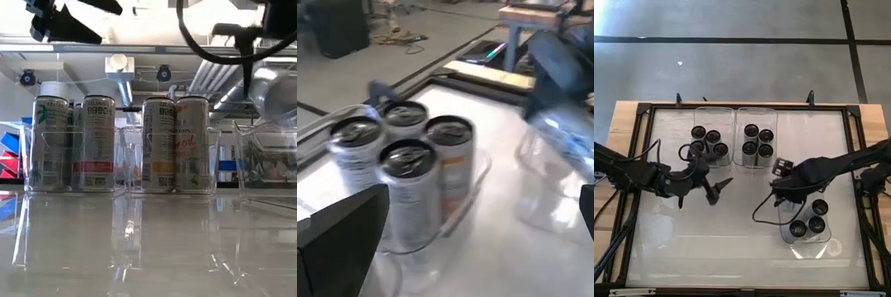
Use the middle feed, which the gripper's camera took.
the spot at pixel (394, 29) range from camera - 433 cm.
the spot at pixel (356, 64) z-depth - 332 cm.
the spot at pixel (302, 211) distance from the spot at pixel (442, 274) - 23 cm.
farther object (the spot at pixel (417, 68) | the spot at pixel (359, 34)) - The spot at pixel (359, 34).
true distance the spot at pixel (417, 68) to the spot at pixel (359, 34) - 112 cm.
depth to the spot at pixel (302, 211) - 41 cm.
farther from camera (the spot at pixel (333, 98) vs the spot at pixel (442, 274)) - The spot at pixel (333, 98).
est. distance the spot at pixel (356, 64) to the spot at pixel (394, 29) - 137 cm.
